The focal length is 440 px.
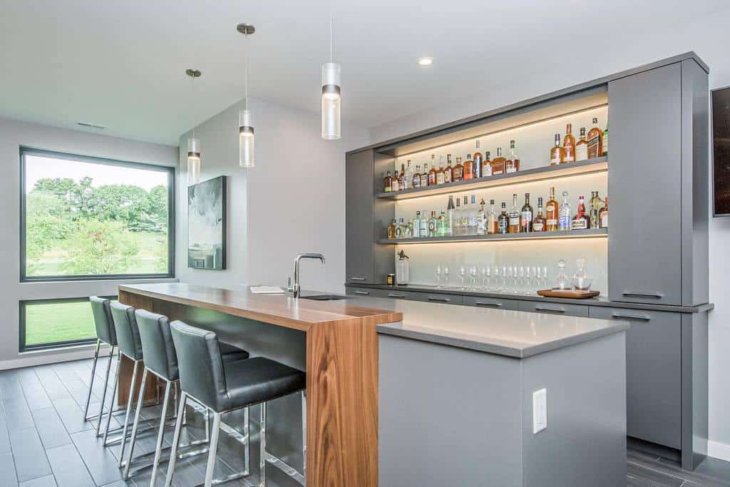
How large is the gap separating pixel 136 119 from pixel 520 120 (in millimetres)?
3946

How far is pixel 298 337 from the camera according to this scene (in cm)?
228

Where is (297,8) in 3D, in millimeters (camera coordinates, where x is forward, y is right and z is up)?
(2641, -400, 1393)

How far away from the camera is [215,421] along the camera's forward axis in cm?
179

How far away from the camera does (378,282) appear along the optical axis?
4.57 meters

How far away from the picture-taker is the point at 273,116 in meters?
4.28

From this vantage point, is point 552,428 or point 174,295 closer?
point 552,428

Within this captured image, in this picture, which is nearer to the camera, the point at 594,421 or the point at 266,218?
the point at 594,421

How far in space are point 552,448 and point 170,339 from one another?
5.82 ft

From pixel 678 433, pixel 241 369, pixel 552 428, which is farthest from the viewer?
pixel 678 433

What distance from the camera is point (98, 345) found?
347 cm

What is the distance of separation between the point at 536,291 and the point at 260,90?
2909 mm

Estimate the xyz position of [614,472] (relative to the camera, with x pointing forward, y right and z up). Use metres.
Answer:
(1.78, 1.00, -0.91)

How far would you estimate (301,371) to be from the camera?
2.08 m

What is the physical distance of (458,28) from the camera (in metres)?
2.87

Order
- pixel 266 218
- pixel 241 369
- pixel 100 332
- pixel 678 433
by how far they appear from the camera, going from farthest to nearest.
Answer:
pixel 266 218
pixel 100 332
pixel 678 433
pixel 241 369

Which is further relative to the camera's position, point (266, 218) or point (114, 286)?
point (114, 286)

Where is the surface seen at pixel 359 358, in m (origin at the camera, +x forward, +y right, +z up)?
(1.78, -0.02, -0.46)

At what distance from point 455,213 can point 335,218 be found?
1.33 metres

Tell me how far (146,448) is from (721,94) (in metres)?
4.05

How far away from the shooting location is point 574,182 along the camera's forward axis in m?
3.41

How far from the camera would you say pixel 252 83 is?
3.81 m

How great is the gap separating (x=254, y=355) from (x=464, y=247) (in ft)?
7.56
